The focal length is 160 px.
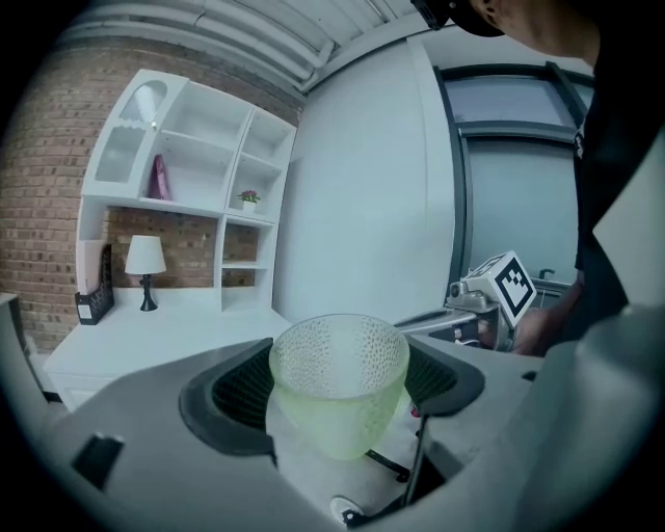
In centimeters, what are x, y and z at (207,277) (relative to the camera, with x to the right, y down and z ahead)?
(-80.9, 8.9, 84.0)

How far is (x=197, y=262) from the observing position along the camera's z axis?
788 mm

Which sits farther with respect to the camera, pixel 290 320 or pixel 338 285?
pixel 290 320

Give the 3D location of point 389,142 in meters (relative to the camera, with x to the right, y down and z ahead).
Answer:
(0.263, -0.582, 0.619)

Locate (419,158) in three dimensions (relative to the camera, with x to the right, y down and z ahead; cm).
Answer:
(35.5, -44.1, 53.4)

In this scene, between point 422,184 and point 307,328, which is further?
point 422,184

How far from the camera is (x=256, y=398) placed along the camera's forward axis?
0.059m

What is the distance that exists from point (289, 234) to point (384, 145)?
806 millimetres

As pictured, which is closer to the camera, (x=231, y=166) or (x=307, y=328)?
(x=307, y=328)

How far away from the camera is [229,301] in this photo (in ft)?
2.702

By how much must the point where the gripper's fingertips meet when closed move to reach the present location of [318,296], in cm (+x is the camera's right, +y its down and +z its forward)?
(-9.8, 13.4, 77.2)

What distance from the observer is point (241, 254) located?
0.996 metres

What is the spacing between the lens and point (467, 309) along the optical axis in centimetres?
15.4

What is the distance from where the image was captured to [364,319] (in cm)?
9.7

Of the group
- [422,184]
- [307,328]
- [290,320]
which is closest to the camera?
[307,328]

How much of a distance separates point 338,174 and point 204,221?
0.858m

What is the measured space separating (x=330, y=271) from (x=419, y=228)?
0.477 meters

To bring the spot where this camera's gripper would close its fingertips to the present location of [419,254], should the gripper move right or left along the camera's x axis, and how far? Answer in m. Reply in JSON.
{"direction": "right", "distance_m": 0.312}

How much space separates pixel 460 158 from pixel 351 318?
960 millimetres

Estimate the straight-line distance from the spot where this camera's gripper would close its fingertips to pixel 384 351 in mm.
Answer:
34

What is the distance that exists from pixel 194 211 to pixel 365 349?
3.027 feet

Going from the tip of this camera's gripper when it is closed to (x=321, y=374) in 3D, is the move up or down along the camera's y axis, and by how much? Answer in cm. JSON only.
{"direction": "down", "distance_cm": 2.4}

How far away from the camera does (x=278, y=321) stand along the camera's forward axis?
2.411 feet

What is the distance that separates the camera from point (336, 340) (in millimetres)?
99

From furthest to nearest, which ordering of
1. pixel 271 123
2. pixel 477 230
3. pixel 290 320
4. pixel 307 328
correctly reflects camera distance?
pixel 290 320 → pixel 271 123 → pixel 477 230 → pixel 307 328

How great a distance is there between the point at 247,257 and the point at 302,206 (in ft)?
1.732

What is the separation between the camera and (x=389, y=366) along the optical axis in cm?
8.1
